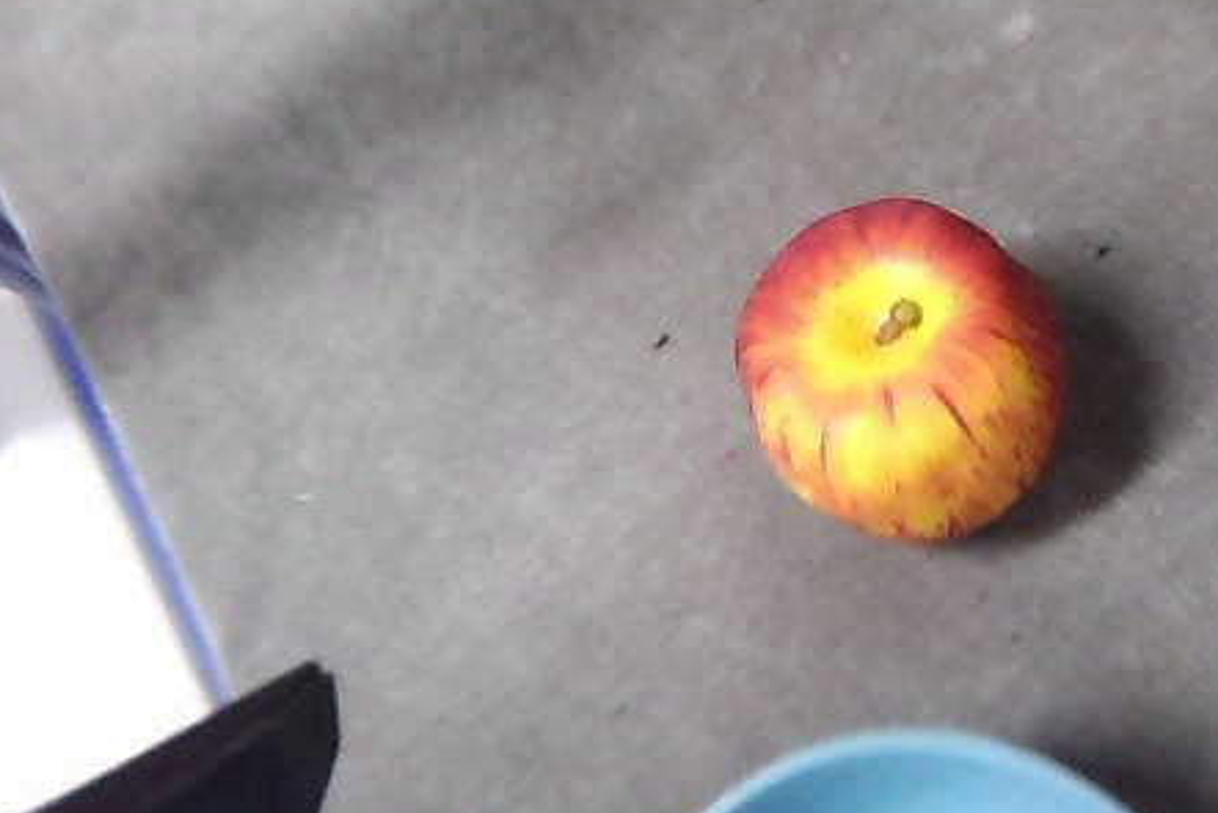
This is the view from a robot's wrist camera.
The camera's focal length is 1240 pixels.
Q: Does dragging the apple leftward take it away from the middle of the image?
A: no
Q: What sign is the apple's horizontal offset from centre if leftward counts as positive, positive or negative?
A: negative
